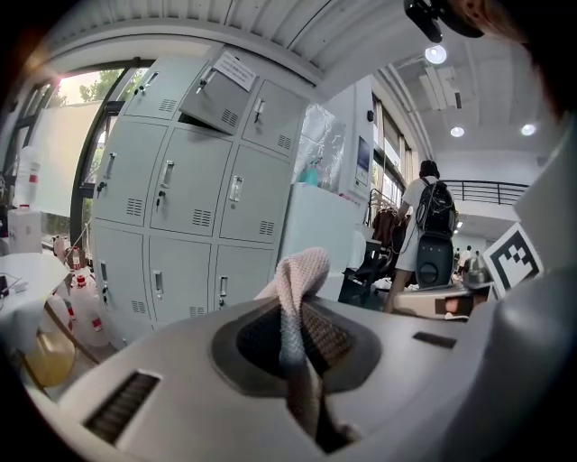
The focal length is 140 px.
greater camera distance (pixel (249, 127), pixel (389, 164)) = Pixel (389, 164).
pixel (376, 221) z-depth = 230.0 cm.
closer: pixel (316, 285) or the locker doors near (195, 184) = Pixel (316, 285).
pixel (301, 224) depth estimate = 66.7 cm.
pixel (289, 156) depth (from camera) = 63.5 cm.
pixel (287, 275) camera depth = 10.2 cm.
